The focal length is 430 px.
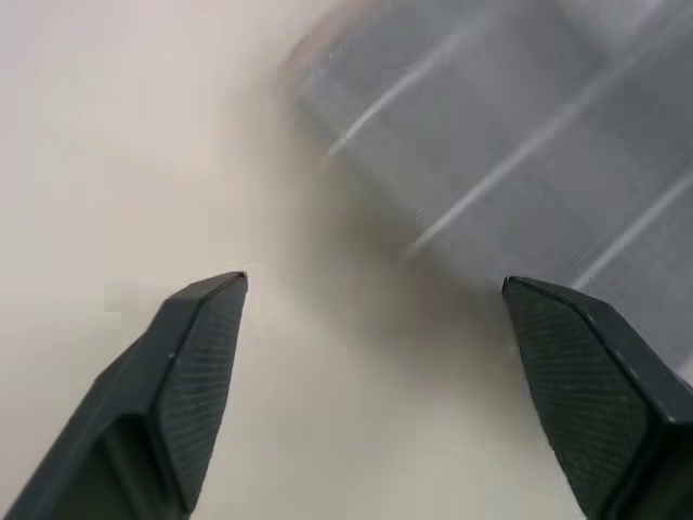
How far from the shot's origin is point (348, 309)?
113 mm

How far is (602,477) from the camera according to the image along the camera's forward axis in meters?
0.064

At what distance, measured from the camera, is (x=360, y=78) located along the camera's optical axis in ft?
0.380

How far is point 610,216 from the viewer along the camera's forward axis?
10.5 cm

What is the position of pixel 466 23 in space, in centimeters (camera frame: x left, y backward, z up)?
(-3.3, -11.6, 6.6)

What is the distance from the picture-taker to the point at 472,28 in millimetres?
116

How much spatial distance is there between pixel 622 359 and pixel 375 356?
2.21 inches

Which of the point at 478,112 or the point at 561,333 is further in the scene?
the point at 478,112

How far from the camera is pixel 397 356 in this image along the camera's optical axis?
0.105 meters

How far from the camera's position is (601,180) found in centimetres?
10.7

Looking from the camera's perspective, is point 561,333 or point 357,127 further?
point 357,127

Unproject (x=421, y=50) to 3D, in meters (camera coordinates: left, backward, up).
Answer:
(-0.021, -0.116, 0.058)

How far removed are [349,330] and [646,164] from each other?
0.087 metres

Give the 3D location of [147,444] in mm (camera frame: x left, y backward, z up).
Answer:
(27, -57, -25)

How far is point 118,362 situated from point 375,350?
60 millimetres

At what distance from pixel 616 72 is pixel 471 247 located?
6.3cm

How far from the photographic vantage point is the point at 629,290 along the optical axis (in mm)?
102

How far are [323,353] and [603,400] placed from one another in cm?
6.3

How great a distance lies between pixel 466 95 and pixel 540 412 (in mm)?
80

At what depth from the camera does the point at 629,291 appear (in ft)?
0.334

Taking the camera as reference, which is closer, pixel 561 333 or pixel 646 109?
pixel 561 333
